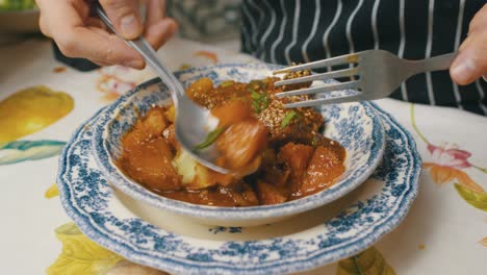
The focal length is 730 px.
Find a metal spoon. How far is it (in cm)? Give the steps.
Pixel: (182, 103)
Edges: (97, 3), (224, 172)
Size in the image = sqrt((224 - 97)^2 + (172 - 3)^2) = 211 px
Actual size: about 15.6 cm
Distance = focal length * actual size / size in the image = 730 * 15.6 / 211 = 54.0 cm
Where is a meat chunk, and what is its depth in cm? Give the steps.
Pixel: (293, 126)
Edges: (259, 118), (318, 128)
Size in the image = sqrt((318 - 259)^2 + (128 - 118)^2) = 60 px
Actual size: about 4.6 cm
Distance = focal length * actual size / size in the image = 730 * 4.6 / 60 = 56.0 cm
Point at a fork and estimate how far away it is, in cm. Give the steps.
Pixel: (366, 71)
Edges: (277, 94), (452, 60)
Size in the image = sqrt((452 - 277)^2 + (94 - 60)^2) = 178 px
Actual size: about 12.2 cm
Distance = focal length * actual size / size in the image = 730 * 12.2 / 178 = 50.0 cm
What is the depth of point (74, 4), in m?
0.603
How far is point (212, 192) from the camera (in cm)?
50.7
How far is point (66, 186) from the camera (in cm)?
50.5
